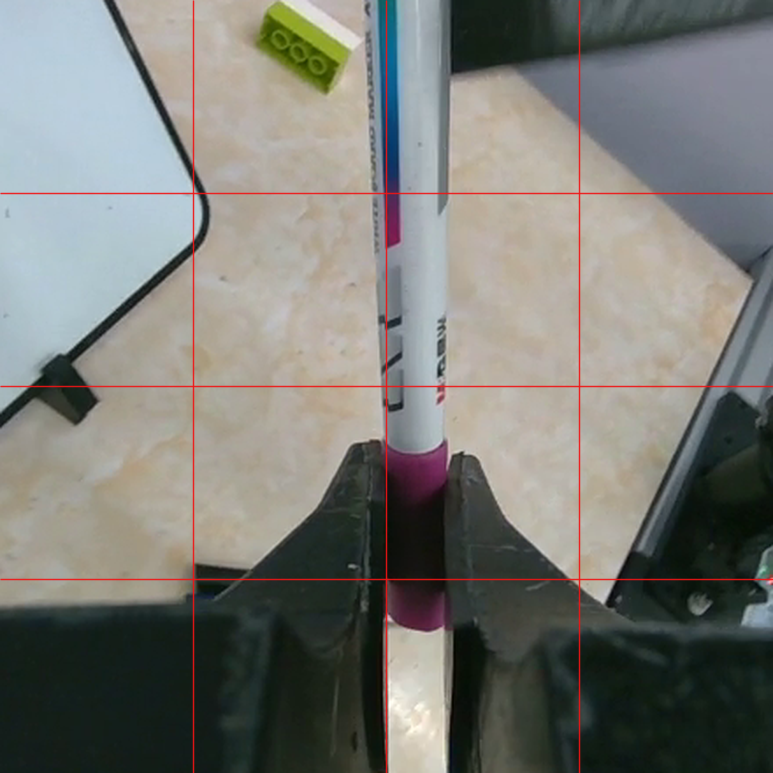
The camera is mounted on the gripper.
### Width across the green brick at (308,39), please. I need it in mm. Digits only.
45

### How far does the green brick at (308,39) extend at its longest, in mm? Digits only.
66

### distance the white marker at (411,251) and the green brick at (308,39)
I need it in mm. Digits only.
499

